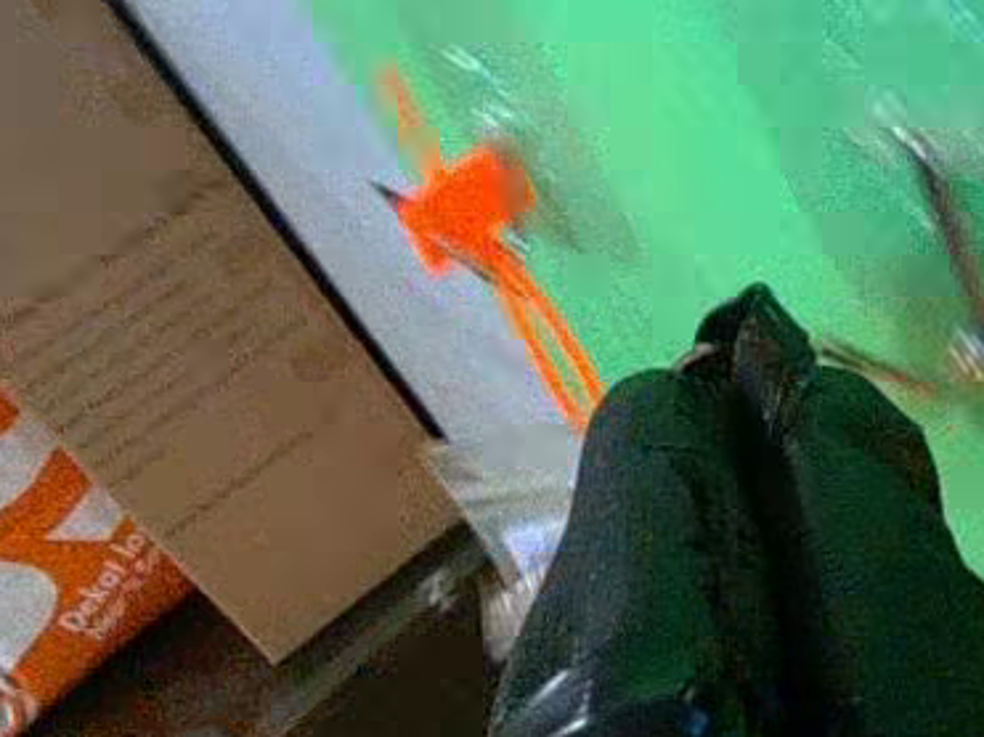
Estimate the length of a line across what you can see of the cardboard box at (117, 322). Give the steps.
Physical span ≈ 15.8 cm
Opposite edges: (14, 398), (265, 215)
Span in the image = √((265 - 14)² + (398 - 215)²) = 311 px
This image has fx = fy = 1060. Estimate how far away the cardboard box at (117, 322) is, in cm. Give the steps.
Distance from the camera = focal length · physical span / span in the image = 1060 · 15.8 / 311 = 53.9 cm
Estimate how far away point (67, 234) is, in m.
0.54
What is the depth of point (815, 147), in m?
0.11
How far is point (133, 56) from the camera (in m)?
0.54
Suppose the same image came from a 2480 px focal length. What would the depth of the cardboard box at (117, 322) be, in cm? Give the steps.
Distance from the camera = focal length · physical span / span in the image = 2480 · 15.8 / 311 = 126.0 cm
